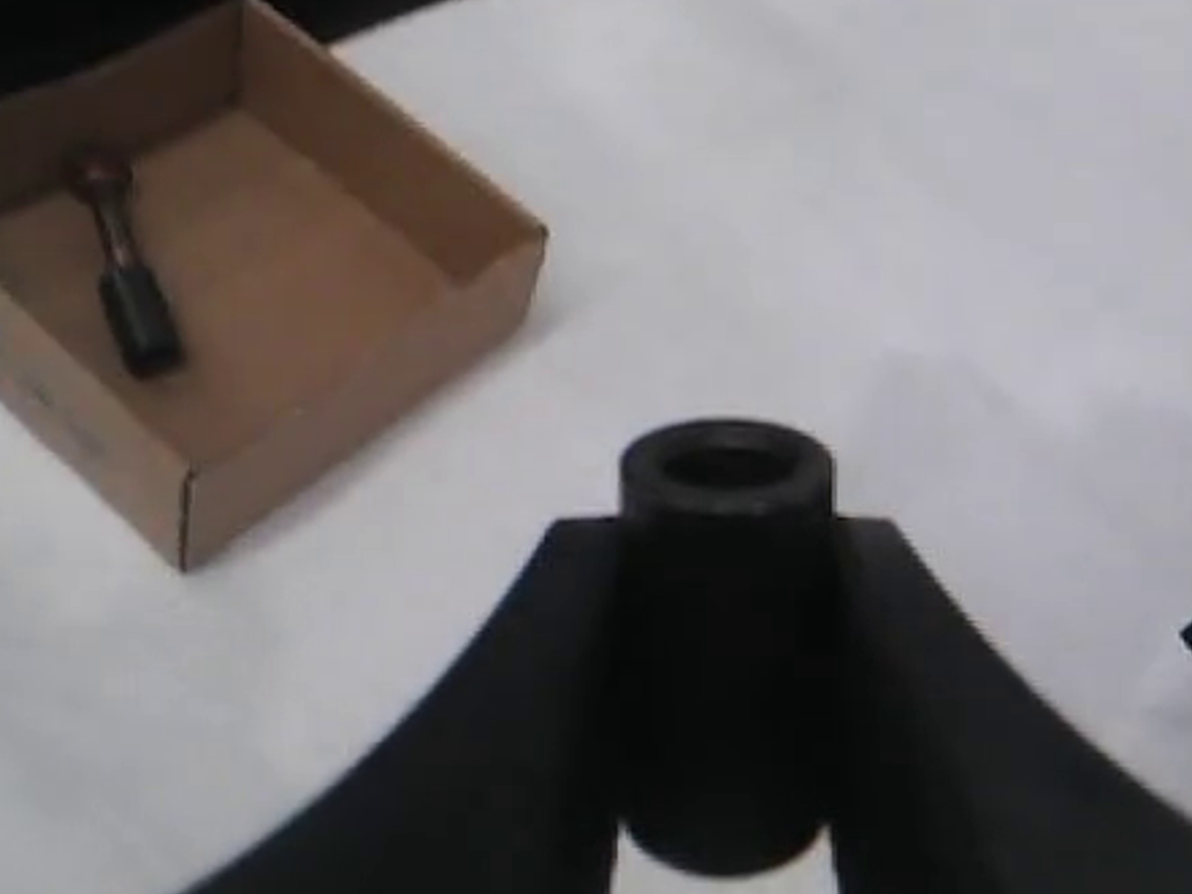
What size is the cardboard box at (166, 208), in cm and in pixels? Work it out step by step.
Physical span ≈ 15.5 cm
Edge pixels: (46, 88), (383, 425)
Span in the image = √((383 − 46)² + (425 − 88)²) = 477 px
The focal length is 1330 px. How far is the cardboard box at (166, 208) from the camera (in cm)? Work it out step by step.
Distance = focal length × physical span ÷ span in the image = 1330 × 15.5 ÷ 477 = 43.2 cm
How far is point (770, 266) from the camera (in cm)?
54.5
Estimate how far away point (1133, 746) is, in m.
0.443
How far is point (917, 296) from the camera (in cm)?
56.0
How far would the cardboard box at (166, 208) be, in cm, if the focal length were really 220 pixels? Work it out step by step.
Distance = focal length × physical span ÷ span in the image = 220 × 15.5 ÷ 477 = 7.1 cm
